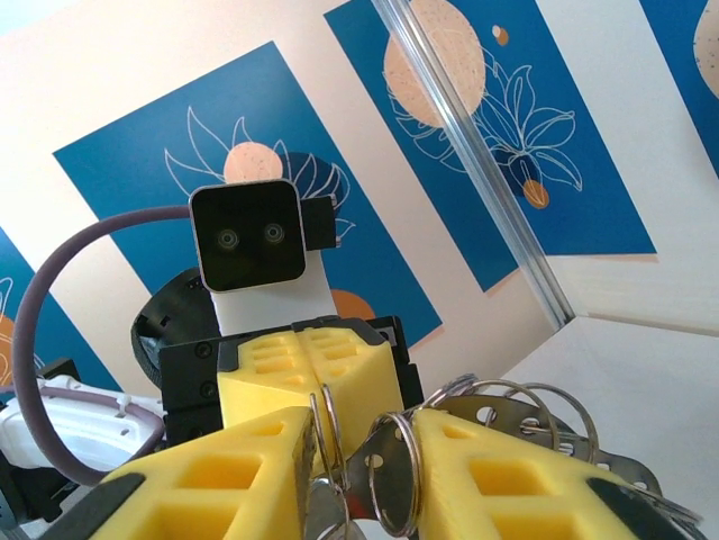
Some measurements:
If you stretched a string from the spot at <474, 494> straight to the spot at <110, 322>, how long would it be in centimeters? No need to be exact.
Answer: 79 centimetres
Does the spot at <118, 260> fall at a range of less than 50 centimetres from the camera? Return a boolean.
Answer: false
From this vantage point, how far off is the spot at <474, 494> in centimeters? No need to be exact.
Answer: 6 centimetres
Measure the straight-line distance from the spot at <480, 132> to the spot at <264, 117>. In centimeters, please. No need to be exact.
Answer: 41 centimetres
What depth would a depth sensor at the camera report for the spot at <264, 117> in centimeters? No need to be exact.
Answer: 78 centimetres
